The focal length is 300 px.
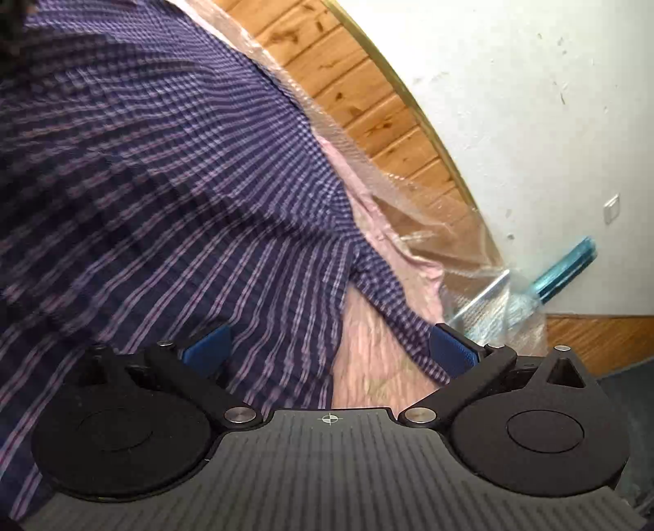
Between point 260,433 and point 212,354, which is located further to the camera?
point 212,354

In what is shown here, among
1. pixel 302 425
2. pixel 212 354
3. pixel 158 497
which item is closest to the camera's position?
pixel 158 497

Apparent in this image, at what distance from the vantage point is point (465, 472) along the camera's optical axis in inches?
1.72

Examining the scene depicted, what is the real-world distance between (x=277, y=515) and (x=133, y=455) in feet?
0.101

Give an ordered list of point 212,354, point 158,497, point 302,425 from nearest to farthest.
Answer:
point 158,497
point 302,425
point 212,354

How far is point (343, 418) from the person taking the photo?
0.200 ft

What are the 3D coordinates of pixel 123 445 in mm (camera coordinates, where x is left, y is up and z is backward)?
(43, -34, -44)

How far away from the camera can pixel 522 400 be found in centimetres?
5.9

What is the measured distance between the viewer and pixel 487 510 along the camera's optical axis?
34mm

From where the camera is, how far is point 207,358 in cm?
10.9

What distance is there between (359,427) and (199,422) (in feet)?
0.112

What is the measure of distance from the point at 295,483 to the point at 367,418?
0.075 ft

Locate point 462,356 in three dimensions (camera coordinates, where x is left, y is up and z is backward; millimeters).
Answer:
(-48, -30, -104)

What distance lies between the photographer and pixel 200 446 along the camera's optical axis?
0.161 ft

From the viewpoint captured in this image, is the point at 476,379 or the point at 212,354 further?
the point at 212,354

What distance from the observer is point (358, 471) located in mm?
46

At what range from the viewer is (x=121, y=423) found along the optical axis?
0.050 meters

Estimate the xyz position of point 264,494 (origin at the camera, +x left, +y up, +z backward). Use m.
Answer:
(0.012, -0.037, -0.041)

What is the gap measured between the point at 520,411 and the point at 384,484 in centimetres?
3.7

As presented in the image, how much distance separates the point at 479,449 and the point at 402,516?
0.84 inches

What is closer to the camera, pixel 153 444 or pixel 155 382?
pixel 153 444

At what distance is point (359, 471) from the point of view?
4.7 cm
